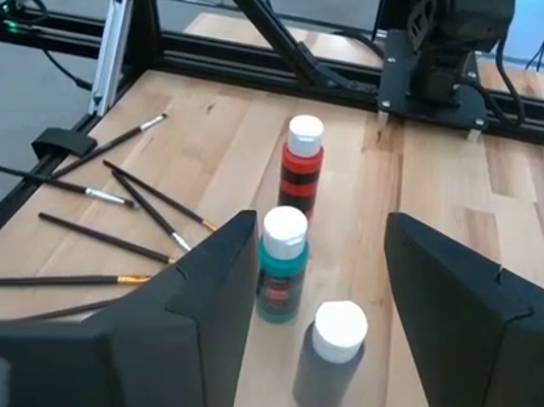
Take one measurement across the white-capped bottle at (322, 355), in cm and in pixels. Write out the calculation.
True size ≈ 3.2 cm
Edges: (301, 349), (357, 365)
Apparent size = √((357 − 301)² + (365 − 349)²) = 58 px
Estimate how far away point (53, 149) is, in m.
0.432
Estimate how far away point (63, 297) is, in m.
0.324
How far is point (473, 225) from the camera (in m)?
0.406
